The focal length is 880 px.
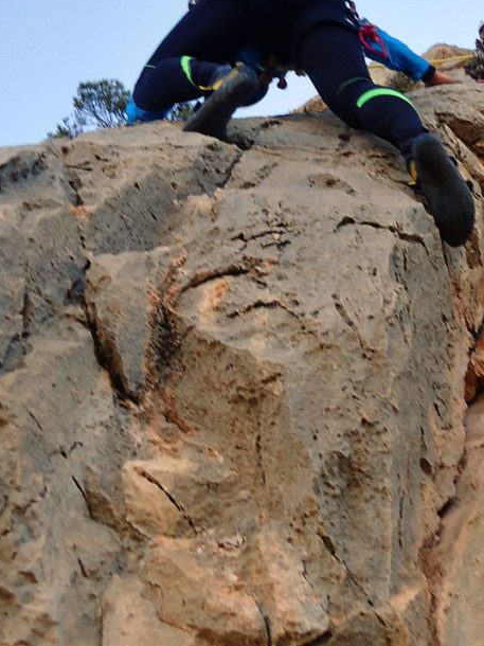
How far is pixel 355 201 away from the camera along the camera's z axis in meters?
4.30

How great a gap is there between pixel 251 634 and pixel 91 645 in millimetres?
524

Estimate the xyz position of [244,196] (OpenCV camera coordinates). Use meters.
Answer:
(0.01, -0.63, 4.32)

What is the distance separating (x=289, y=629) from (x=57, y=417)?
44.2 inches

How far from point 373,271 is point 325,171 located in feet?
3.32

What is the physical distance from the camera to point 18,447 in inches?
126

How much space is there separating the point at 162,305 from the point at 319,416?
2.80ft

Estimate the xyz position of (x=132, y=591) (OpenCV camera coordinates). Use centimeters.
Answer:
(-37, 91, 319)

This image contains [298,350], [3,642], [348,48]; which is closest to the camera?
[3,642]

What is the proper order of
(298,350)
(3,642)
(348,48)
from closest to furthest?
(3,642)
(298,350)
(348,48)

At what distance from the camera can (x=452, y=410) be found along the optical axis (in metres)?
4.19

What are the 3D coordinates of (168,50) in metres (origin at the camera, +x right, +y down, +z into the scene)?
(-0.43, -1.62, 5.16)

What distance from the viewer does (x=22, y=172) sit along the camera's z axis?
4012mm

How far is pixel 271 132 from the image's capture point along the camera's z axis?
5.32 meters

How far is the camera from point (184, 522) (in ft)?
10.9

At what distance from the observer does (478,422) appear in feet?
14.2

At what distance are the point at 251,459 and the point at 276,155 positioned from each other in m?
2.12

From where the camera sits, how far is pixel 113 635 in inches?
121

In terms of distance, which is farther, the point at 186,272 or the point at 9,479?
the point at 186,272

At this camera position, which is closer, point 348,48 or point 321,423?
point 321,423

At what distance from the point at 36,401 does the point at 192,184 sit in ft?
5.12

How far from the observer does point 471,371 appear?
457 cm
